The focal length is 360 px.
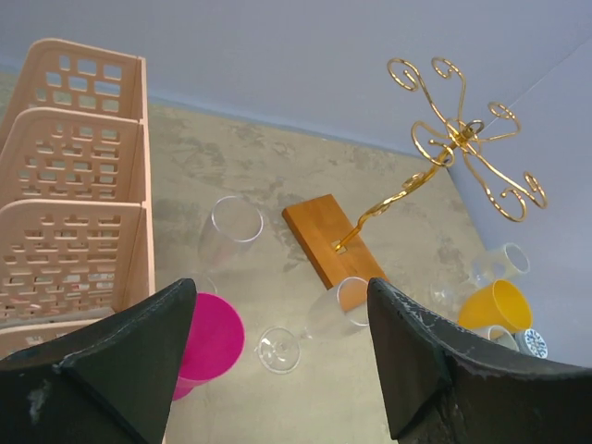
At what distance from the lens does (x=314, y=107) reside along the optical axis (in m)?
0.81

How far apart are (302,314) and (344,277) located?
102mm

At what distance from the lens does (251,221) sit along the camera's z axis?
1.246 ft

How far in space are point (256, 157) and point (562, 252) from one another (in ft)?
2.31

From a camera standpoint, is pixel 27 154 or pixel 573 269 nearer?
pixel 27 154

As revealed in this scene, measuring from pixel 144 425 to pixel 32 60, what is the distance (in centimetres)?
33.7

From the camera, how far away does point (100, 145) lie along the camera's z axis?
29.9 cm

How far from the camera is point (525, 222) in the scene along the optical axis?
0.86 meters

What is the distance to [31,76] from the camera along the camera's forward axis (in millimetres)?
310

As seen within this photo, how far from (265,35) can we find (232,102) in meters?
0.16

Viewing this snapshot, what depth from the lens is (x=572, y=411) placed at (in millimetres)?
44

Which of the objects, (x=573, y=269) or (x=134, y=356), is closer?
(x=134, y=356)

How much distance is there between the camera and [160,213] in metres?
0.56

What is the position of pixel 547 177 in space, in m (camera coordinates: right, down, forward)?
(0.576, -0.112, 0.832)

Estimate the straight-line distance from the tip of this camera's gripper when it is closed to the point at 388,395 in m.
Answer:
0.06

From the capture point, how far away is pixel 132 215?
0.845ft

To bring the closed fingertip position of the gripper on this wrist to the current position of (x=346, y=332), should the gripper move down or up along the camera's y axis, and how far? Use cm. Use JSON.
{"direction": "down", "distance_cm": 8.7}

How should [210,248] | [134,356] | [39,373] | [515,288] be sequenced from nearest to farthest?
[39,373], [134,356], [210,248], [515,288]

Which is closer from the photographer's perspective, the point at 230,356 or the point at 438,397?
the point at 438,397

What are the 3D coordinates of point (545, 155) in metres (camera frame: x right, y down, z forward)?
(0.577, -0.164, 0.840)

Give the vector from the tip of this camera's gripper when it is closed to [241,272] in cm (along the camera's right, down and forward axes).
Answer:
(-8.5, 5.0, 42.2)

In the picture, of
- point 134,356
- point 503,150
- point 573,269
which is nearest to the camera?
point 134,356

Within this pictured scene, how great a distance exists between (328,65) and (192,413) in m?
0.65

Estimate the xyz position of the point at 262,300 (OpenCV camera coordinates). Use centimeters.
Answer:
(-6.0, 11.7, 56.1)

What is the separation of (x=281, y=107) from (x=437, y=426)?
0.78 m

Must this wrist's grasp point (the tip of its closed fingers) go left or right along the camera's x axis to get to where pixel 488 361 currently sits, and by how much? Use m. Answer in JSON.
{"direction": "right", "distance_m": 0.044}

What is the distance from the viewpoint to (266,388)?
0.49 metres
